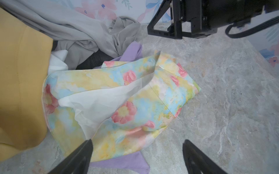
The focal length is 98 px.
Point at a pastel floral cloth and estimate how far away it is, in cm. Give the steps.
Pixel: (135, 96)
Edges: (46, 122), (197, 93)
Size in pixels = sqrt((197 - 46)**2 + (122 - 93)**2) = 154 px
Physical size ~ 32.3 cm
Depth = focal length * physical size / size in pixels = 98 * 32.3 / 154 = 20.6 cm
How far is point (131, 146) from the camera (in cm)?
20.5
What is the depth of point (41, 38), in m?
0.184
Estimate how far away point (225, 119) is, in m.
0.316
